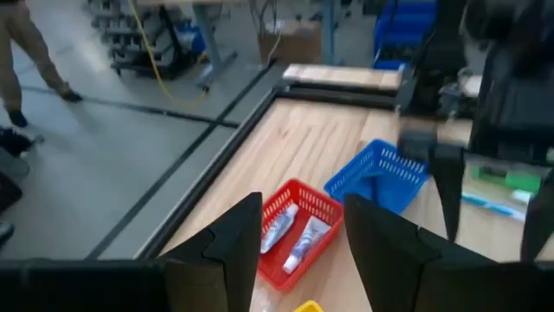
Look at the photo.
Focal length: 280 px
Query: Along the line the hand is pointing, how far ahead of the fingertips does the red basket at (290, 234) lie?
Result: 0.281 m
